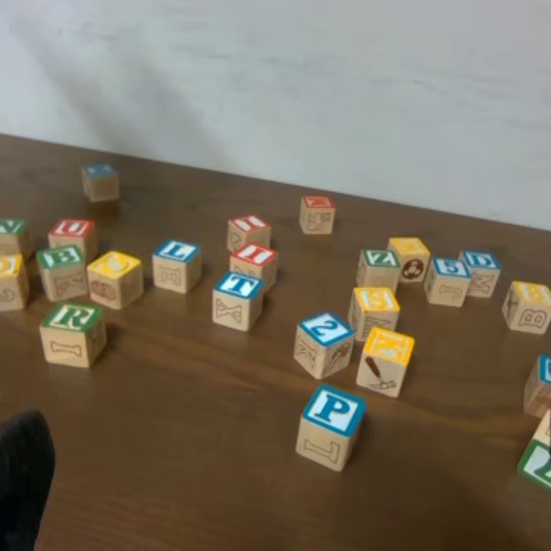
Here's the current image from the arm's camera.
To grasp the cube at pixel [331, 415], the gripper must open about 3.0 cm.
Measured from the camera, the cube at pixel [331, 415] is 27.5 cm away.
